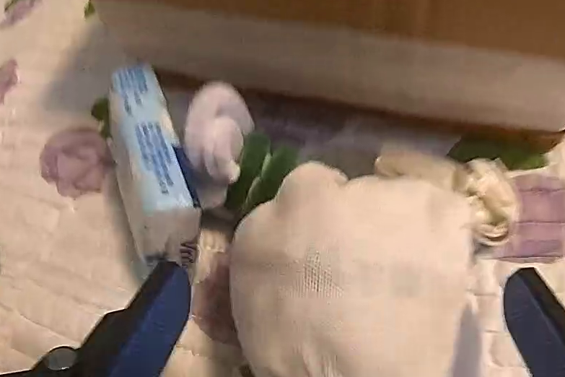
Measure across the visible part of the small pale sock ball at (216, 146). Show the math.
Actual span ≈ 2.1 cm
Opposite edges: (182, 136), (242, 154)
Span in the image = √((242 − 182)² + (154 − 136)²) = 63 px
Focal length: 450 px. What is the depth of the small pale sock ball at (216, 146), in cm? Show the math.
Distance = focal length × actual span ÷ span in the image = 450 × 2.1 ÷ 63 = 15.0 cm
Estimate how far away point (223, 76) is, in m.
0.179
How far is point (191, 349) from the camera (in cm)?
13.7
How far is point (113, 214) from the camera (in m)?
0.170
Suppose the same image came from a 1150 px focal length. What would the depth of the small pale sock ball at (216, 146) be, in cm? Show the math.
Distance = focal length × actual span ÷ span in the image = 1150 × 2.1 ÷ 63 = 38.3 cm
